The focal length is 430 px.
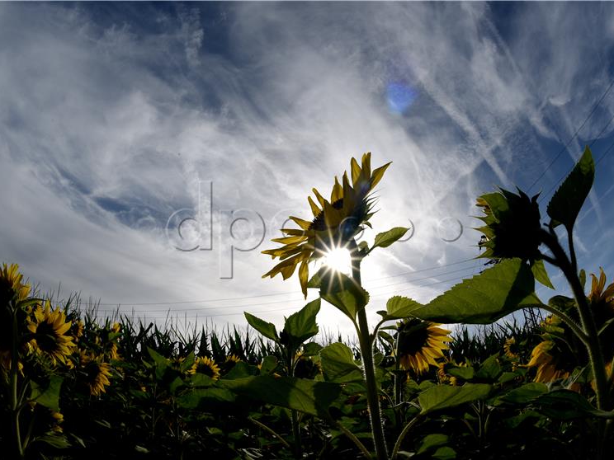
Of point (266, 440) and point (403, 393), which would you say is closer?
point (266, 440)

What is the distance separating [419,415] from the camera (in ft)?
2.79

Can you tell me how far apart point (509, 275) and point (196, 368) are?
321 cm

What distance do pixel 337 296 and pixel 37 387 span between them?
1.24m

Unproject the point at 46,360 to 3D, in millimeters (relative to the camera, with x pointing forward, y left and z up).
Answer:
(2667, 1589, -799)

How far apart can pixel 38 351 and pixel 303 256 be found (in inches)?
86.1

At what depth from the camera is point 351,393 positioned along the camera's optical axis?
1.35 m

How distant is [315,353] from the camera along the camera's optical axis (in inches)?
65.8

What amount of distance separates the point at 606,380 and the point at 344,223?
58 cm

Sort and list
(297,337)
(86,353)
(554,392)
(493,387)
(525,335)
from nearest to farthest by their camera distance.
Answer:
1. (554,392)
2. (493,387)
3. (297,337)
4. (86,353)
5. (525,335)

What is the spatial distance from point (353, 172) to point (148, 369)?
2097 mm

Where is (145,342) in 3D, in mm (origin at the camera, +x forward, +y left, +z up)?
(5600, 2074, -1451)

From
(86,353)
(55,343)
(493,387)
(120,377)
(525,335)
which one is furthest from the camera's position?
(525,335)

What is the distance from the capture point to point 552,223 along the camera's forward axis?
0.83 metres

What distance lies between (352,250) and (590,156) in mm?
477

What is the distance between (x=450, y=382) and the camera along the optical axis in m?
2.81

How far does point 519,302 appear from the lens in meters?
0.72

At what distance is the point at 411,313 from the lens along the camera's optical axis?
0.76 metres

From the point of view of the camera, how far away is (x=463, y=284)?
723 millimetres

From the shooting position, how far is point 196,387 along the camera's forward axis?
154 cm

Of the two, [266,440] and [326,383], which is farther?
[266,440]

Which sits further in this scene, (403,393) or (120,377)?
(120,377)

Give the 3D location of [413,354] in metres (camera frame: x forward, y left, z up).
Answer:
(2.18, -0.54, -0.63)
